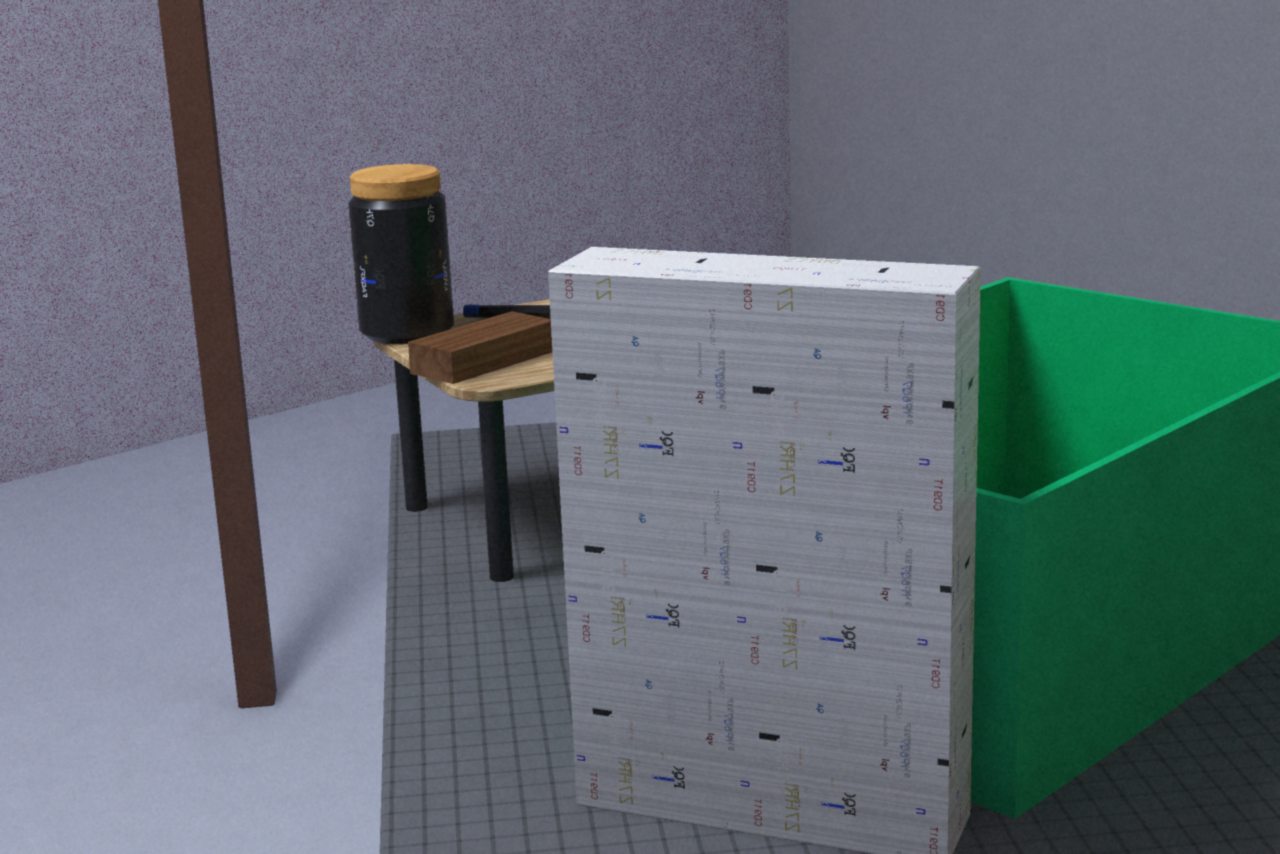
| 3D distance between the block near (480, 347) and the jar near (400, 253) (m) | 0.11 |
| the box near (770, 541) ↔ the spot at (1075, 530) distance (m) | 0.16 |
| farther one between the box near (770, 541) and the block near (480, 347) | block |
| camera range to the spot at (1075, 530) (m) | 0.94 |
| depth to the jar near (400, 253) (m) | 1.31 |
